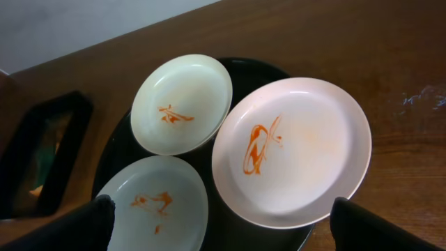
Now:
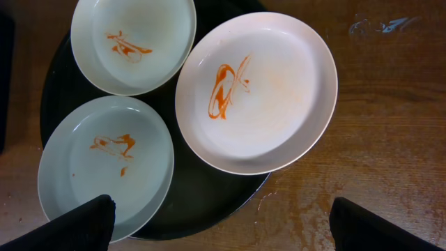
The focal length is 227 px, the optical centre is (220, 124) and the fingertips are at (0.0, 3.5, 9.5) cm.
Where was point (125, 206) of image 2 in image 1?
out of view
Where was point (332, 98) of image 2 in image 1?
[366, 148]
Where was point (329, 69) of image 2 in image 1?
[359, 121]
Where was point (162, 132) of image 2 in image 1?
[198, 189]
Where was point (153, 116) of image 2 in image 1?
[191, 173]
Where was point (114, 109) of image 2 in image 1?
[157, 168]
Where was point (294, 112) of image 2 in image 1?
[329, 164]
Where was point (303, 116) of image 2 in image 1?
[339, 167]
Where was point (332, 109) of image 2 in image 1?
[367, 158]
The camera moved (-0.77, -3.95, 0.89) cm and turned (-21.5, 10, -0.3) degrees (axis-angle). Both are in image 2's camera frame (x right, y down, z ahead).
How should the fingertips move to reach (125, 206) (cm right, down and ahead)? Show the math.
In image 1: out of view, so can't triangulate
Estimated depth ≈ 29.1 cm
Right of the camera ≈ -12.4 cm
Down from the camera ≈ 10.6 cm
From the fingertips = (right, down, depth) - fingertips = (-12.4, 10.6, 29.1) - (0.0, 3.5, 9.5) = (-12.4, 7.1, 19.6) cm
Is that point where the fingertips would close? no
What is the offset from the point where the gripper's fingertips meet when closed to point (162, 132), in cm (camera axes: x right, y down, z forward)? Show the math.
In image 1: (198, 189)
Lens distortion: small
Corrected for the turn = (198, 189) rotated by (21.5, -10, 0.3) degrees = (158, 102)
Shift in y = 102 - 132 = -30 px
Pixels from centre = 102 - 124 = -22 px
Depth = (focal length · move down - pixels from centre · move ahead) / shift = (227 · (-3.95) - (-22) · 0.89) / (-30) = (-896.65 - (-19.58)) / (-30) = -877.07 / (-30) = 29.2 cm
Right of the camera = (x - centre x) · depth / focal length = (162 - 220) · 29.2 / 227 = -7.5 cm
Down from the camera = (y - centre y) · depth / focal length = (132 - 124) · 29.2 / 227 = 1.0 cm
From the fingertips = (right, down, depth) - fingertips = (-7.5, 1.0, 29.2) - (0.0, 3.5, 9.5) = (-7.5, -2.5, 19.7) cm
Is that point where the fingertips would close? no
